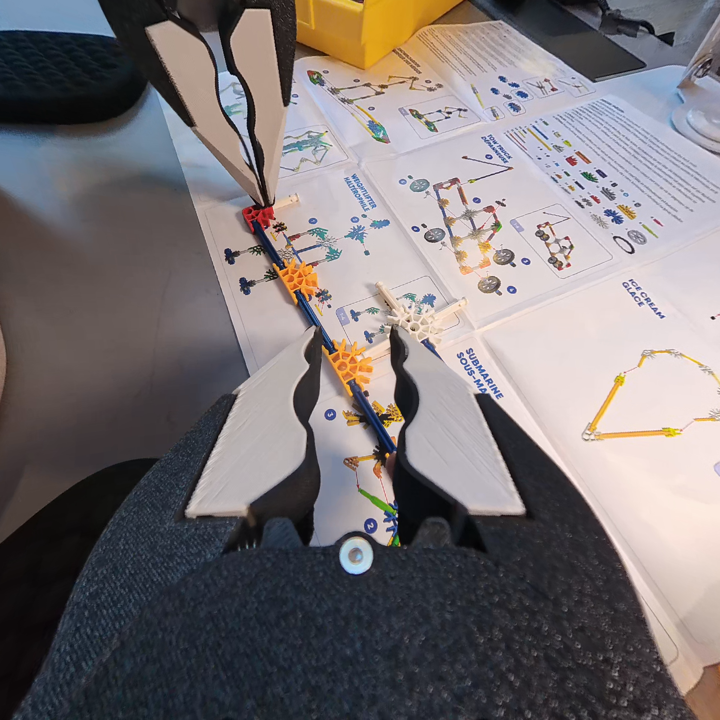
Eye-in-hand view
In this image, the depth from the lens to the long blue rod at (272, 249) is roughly 22.1 cm.
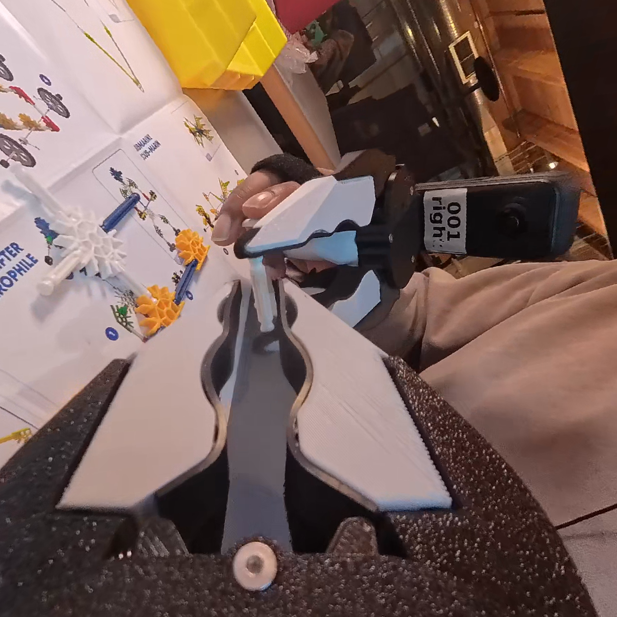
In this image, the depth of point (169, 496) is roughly 6.1 cm.
